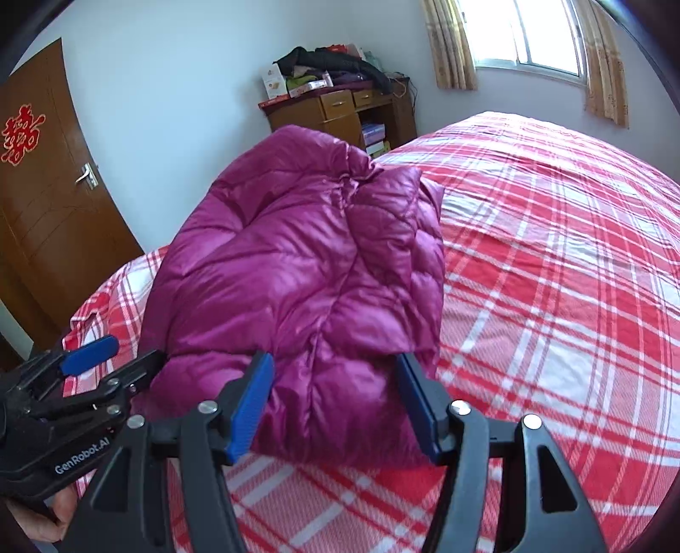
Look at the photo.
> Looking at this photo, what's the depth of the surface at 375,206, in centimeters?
It's 20.2 centimetres away.
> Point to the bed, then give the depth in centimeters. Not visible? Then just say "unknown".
553,264, 17.6 centimetres
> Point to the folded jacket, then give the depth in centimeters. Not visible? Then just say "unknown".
298,272, 16.6 centimetres
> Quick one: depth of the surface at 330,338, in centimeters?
About 14.0 centimetres from the camera.
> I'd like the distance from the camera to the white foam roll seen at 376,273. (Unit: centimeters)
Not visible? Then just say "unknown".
unknown
